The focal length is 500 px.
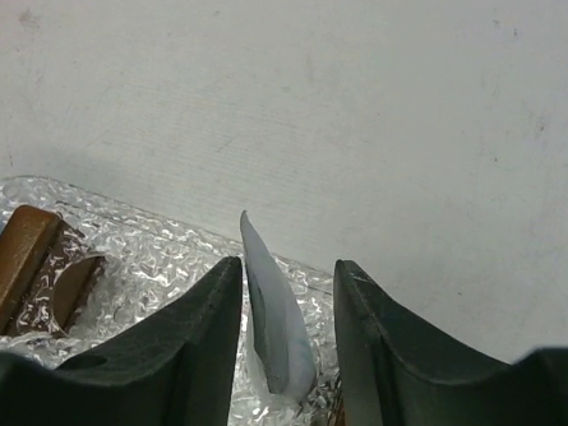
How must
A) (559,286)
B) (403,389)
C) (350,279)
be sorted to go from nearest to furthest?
(403,389) → (350,279) → (559,286)

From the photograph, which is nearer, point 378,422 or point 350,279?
point 378,422

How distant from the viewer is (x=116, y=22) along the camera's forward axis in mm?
377

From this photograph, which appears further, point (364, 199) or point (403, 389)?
point (364, 199)

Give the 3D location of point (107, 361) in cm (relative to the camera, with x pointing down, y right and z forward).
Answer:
(2.2, -2.6, 7.4)

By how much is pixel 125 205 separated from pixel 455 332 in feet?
0.718

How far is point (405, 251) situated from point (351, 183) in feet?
0.186

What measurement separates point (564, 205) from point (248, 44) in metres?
0.247

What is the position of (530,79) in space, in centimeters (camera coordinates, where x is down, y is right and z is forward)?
(-9.7, 17.9, 35.7)

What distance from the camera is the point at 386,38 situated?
37.0cm

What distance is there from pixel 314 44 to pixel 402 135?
0.317 ft

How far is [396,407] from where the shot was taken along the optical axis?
0.217ft

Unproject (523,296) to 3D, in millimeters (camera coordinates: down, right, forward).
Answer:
(51, 147, 304)

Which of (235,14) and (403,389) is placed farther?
(235,14)

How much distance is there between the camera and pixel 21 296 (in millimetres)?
232

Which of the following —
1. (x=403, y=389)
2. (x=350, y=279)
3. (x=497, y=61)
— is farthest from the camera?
(x=497, y=61)

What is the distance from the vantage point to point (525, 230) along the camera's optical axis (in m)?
0.318

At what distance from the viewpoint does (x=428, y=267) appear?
1.019 feet

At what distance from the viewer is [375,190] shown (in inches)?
12.94

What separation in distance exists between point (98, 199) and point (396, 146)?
200mm

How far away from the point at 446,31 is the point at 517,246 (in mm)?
171

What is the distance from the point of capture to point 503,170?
33.3 centimetres

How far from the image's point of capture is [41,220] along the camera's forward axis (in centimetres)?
23.9
